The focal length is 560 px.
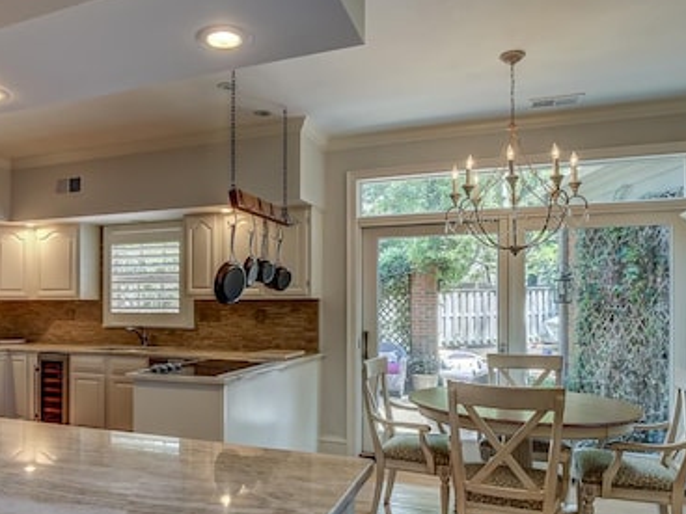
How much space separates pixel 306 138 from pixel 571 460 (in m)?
2.86

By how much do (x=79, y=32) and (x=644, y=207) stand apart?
13.3 ft

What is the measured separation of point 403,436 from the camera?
11.8ft

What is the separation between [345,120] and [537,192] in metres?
1.57

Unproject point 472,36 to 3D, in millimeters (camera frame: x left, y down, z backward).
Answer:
(-653, -1154, -3161)

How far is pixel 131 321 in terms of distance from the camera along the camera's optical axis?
197 inches

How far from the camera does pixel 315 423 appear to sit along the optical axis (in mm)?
4706

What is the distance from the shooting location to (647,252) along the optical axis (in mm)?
4484

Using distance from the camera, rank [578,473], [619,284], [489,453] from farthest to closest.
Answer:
[619,284]
[489,453]
[578,473]

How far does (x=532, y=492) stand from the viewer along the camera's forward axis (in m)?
2.67

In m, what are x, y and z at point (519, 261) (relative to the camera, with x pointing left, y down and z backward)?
(-1.33, 0.05, -4.63)

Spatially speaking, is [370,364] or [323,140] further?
[323,140]

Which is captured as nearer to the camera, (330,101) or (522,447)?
(522,447)

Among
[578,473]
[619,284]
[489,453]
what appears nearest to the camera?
[578,473]

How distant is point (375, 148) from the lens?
4886 mm

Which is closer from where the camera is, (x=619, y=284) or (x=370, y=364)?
(x=370, y=364)

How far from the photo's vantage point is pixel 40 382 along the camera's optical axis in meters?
4.71

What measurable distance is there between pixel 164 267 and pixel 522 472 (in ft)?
11.2

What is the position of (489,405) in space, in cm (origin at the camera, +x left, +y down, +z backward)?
(-64, 68, -265)

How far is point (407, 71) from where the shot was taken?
3.58 meters

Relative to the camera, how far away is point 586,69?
12.2 feet

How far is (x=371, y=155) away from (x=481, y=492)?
2948 mm

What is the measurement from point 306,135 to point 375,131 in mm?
627
